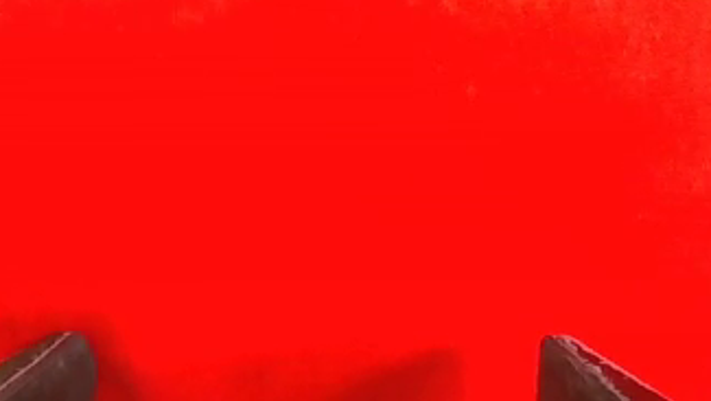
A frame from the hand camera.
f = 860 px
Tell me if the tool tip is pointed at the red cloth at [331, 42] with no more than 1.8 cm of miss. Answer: no
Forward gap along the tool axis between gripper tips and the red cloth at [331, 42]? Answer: 4.7 cm
